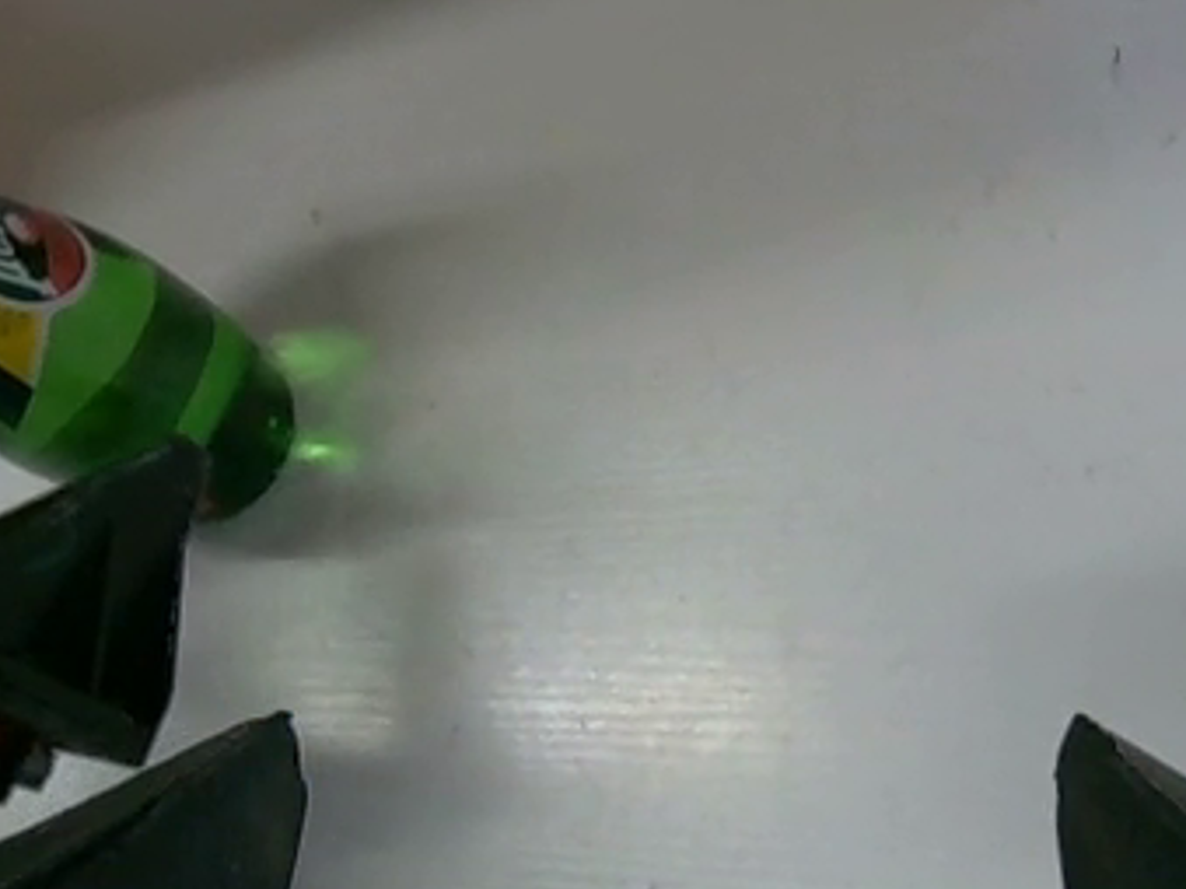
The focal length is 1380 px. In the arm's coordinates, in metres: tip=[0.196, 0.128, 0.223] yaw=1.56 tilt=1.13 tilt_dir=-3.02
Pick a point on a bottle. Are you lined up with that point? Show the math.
Bottle: pixel (68, 337)
Going straight down, the gripper lands at: (943, 861)
Offset right in the image ~ -0.200 m
Offset up in the image ~ 0.125 m
Image right, in the arm's axes = (cos(yaw), sin(yaw)) = (cos(1.56), sin(1.56)) = (0.011, 1.000)
Image up, in the arm's axes = (-sin(yaw), cos(yaw)) = (-1.000, 0.011)
Move = offset right * image right + offset up * image up = -0.200 * (0.011, 1.000) + 0.125 * (-1.000, 0.011) = (-0.127, -0.199) m
Target = tip + move = (0.196, 0.128) + (-0.127, -0.199) = (0.069, -0.071) m
Distance to move = sqrt((-0.127)**2 + (-0.199)**2) = 0.236 m
Lined up (within 0.02 m)? 0.236 >= 0.02, so no
